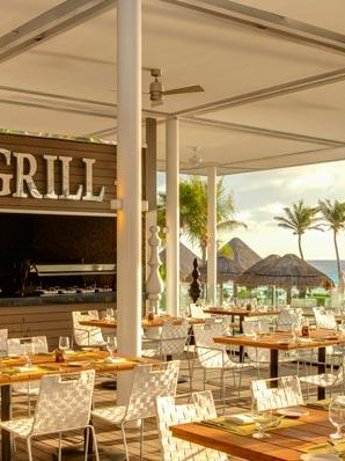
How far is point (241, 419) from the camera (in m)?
3.719
